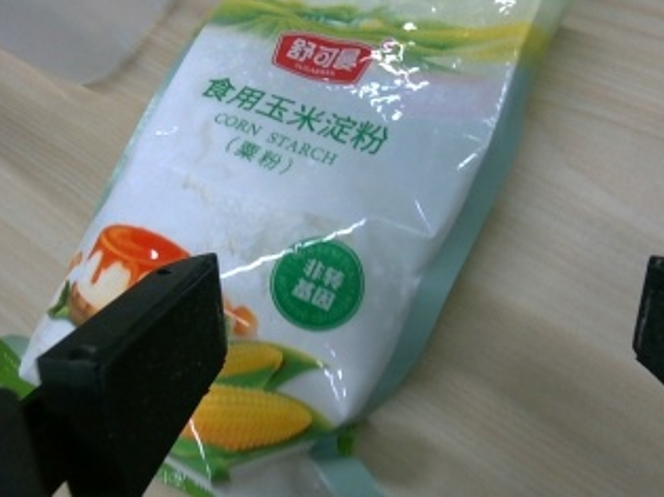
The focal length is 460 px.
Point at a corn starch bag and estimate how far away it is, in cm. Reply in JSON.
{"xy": [313, 222], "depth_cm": 13.3}
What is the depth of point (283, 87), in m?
0.162
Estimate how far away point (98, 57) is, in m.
0.208
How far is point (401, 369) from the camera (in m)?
0.133
